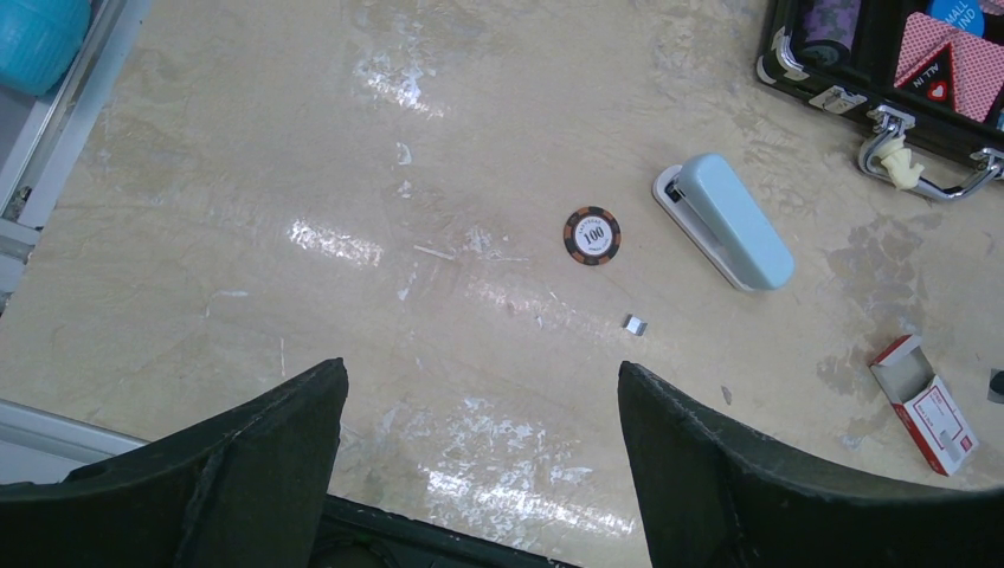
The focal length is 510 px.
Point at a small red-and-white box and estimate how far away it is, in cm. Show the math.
Location: (901, 367)
Edges: (901, 421), (948, 392)
Size in pixels = √((948 − 901)² + (421 − 392)²) = 55 px
Actual size ≈ 4.4 cm
Depth = focal length × actual size / size in pixels = 510 × 4.4 / 55 = 40.8 cm
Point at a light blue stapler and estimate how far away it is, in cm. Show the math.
Location: (699, 189)
Edges: (680, 166), (777, 288)
Size in pixels = √((777 − 680)² + (288 − 166)²) = 156 px
Actual size ≈ 10.3 cm
Depth = focal length × actual size / size in pixels = 510 × 10.3 / 156 = 33.7 cm
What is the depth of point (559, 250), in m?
0.339
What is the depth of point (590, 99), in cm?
34.8
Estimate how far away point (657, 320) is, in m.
0.352
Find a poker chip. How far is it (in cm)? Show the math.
Location: (591, 225)
Edges: (592, 207), (592, 265)
Size in pixels = 265 − 207 = 58 px
Actual size ≈ 3.9 cm
Depth = focal length × actual size / size in pixels = 510 × 3.9 / 58 = 34.3 cm
